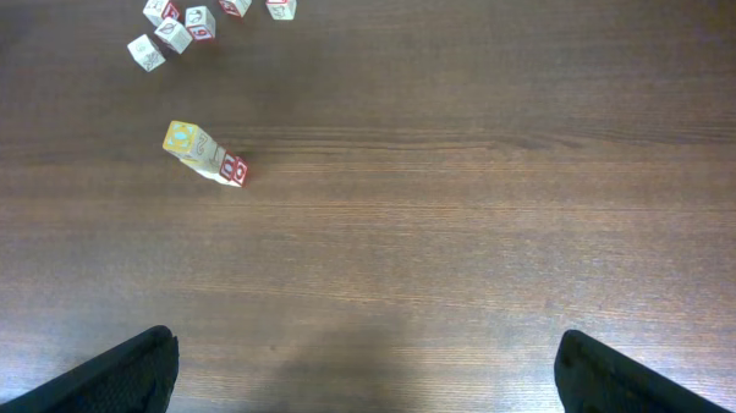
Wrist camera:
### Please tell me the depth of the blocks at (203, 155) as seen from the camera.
The depth of the blocks at (203, 155) is 0.411 m.

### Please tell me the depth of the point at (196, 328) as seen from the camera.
The depth of the point at (196, 328) is 0.457 m.

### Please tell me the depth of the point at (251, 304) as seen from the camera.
The depth of the point at (251, 304) is 0.457 m.

